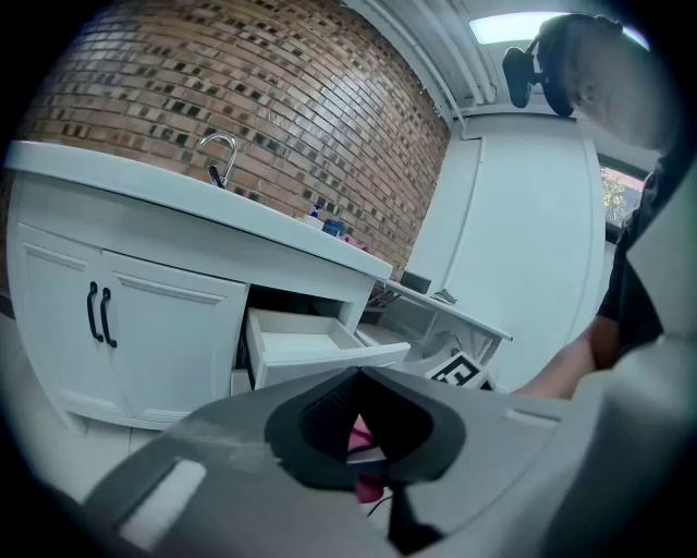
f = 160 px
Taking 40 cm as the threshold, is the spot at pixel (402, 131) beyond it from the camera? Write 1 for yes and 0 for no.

1

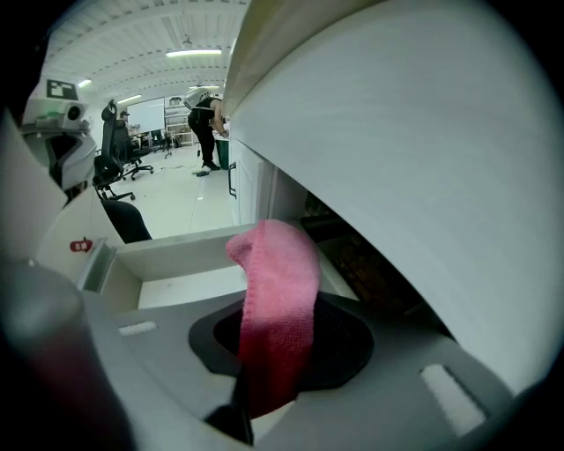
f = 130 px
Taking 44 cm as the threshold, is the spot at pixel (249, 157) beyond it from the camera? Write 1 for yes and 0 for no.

0

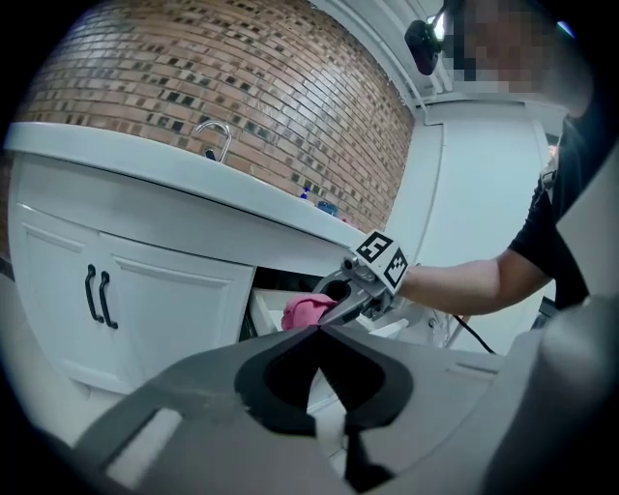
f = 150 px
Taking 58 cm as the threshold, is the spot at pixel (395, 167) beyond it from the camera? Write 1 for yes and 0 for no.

1

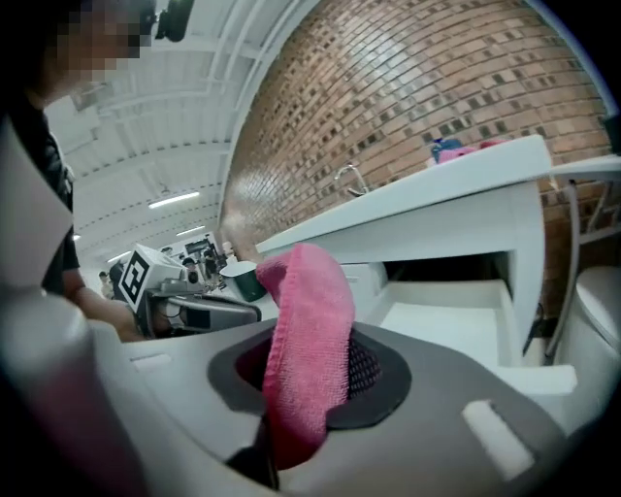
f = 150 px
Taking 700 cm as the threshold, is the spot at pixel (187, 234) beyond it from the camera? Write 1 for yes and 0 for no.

0

